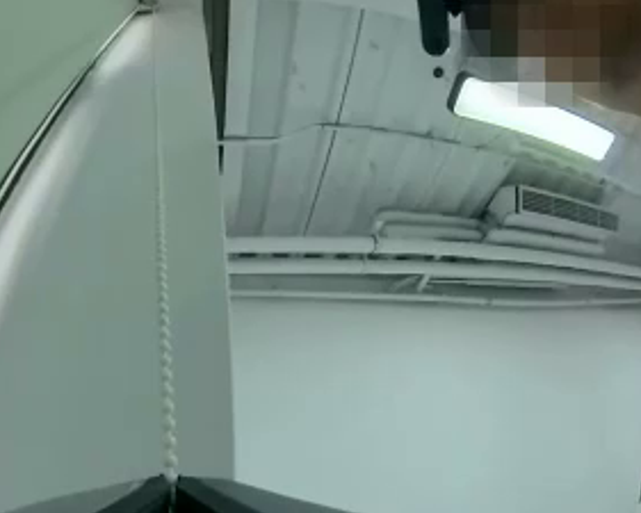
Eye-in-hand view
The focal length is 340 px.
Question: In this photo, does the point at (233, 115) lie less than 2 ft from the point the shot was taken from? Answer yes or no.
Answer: No

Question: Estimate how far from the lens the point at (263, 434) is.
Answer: About 5.0 ft

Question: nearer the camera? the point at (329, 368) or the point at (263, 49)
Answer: The point at (263, 49)

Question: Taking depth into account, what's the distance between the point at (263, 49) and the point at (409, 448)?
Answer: About 6.5 ft

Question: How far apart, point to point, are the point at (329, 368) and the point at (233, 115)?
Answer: About 4.4 ft

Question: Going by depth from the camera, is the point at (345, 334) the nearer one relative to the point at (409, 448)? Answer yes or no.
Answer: No

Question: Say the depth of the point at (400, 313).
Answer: About 7.7 ft

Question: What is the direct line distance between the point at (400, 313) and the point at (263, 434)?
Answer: About 3.9 ft

